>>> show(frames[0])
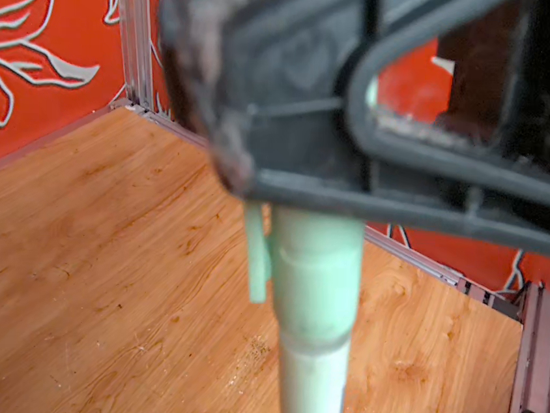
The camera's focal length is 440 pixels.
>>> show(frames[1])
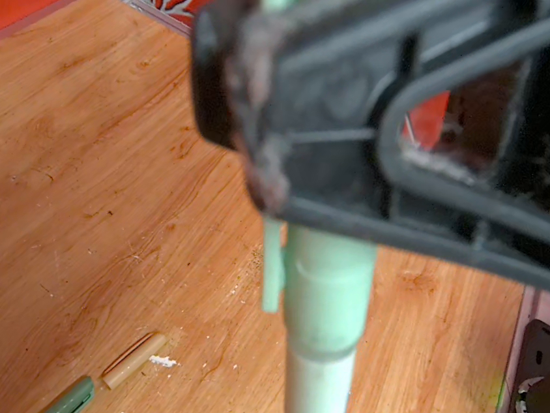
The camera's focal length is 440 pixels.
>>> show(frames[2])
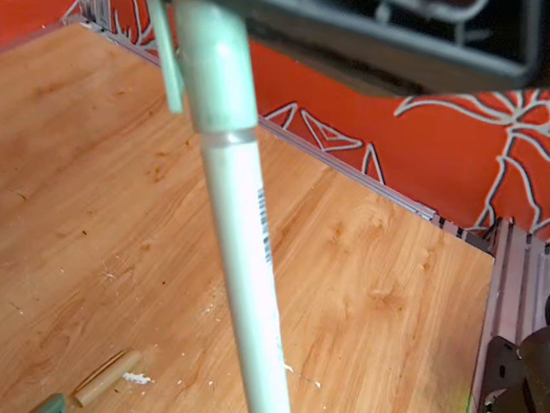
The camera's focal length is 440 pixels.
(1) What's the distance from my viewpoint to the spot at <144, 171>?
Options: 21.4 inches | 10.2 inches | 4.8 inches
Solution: 21.4 inches
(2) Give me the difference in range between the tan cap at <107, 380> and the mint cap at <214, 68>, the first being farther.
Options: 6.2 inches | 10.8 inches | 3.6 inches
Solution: 10.8 inches
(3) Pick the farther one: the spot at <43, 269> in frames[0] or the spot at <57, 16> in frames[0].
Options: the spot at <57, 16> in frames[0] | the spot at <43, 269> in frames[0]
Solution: the spot at <57, 16> in frames[0]
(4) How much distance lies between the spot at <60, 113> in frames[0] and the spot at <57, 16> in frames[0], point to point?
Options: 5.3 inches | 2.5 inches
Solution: 5.3 inches
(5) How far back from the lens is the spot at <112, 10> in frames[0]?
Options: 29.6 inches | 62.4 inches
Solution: 29.6 inches
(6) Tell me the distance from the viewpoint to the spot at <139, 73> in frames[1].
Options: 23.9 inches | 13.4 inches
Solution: 23.9 inches
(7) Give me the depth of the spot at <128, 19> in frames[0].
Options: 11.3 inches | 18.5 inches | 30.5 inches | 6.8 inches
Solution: 30.5 inches
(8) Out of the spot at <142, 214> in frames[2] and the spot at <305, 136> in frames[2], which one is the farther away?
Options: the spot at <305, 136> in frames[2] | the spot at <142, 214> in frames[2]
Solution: the spot at <305, 136> in frames[2]
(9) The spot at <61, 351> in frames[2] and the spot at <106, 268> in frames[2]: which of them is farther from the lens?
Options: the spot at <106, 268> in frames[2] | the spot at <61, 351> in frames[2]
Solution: the spot at <106, 268> in frames[2]
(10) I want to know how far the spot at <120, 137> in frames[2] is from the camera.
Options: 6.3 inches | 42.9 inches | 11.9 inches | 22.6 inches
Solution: 22.6 inches
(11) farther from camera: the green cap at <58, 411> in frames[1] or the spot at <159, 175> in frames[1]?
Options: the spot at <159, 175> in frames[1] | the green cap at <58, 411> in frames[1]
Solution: the spot at <159, 175> in frames[1]
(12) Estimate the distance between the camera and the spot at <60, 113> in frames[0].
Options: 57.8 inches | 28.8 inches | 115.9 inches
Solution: 28.8 inches
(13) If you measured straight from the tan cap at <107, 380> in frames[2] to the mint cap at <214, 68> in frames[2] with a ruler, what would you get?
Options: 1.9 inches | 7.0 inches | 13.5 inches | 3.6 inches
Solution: 13.5 inches
